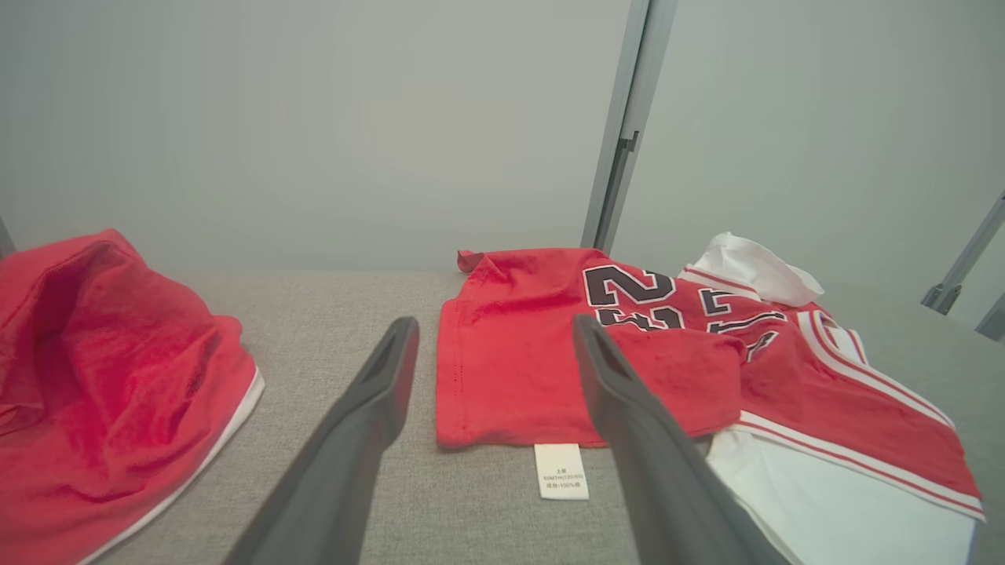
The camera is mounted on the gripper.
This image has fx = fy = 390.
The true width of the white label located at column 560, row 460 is one inch.
